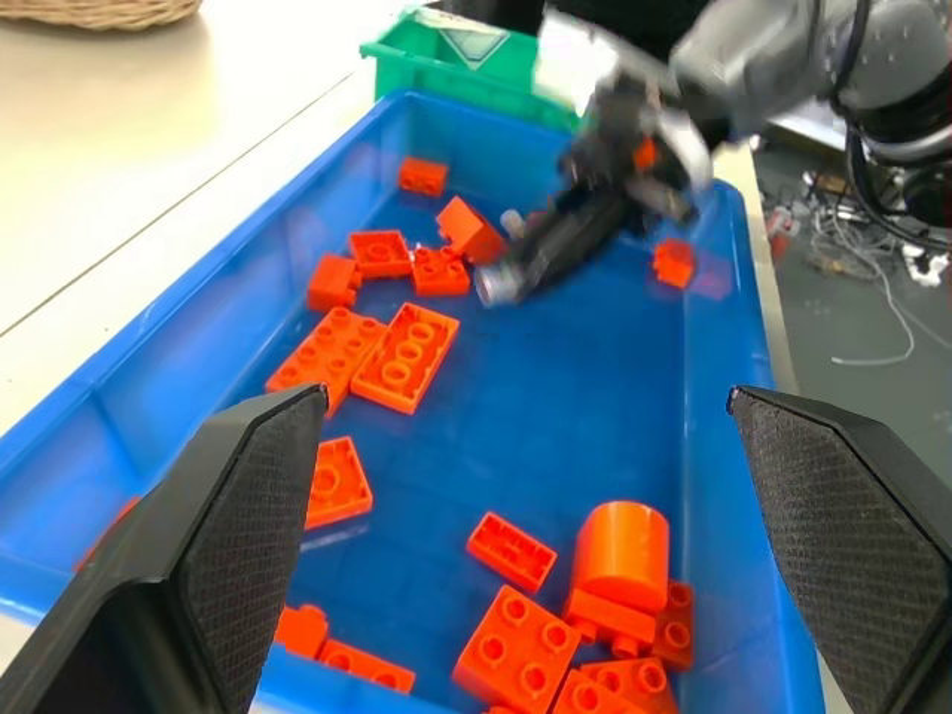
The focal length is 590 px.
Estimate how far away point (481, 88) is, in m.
0.380
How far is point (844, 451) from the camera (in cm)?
7.2
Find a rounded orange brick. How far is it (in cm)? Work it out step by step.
Position in the image: (622, 546)
Edge pixels: (617, 602), (632, 502)
Size in pixels = sqrt((632 - 617)**2 + (602 - 502)**2) = 101 px
True size ~ 3.5 cm
Distance from the camera = focal length * true size / size in pixels = 590 * 3.5 / 101 = 20.4 cm
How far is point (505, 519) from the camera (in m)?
0.235
